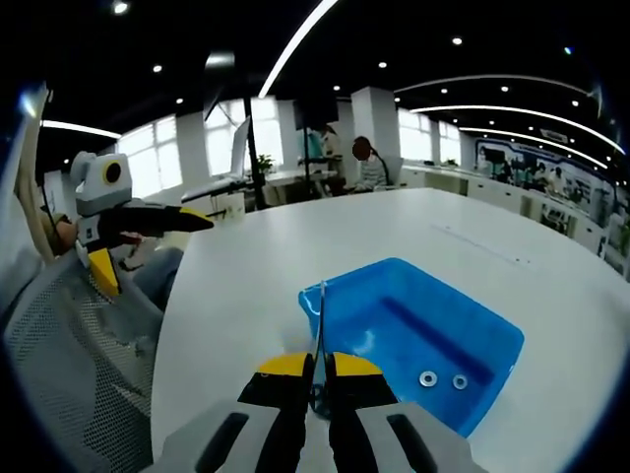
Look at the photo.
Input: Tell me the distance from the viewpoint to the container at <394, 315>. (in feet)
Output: 0.7 feet
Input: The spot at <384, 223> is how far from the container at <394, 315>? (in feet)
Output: 1.1 feet
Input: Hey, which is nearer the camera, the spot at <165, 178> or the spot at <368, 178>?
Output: the spot at <368, 178>
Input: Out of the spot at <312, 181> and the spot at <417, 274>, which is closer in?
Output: the spot at <417, 274>
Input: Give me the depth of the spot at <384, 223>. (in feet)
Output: 1.6 feet
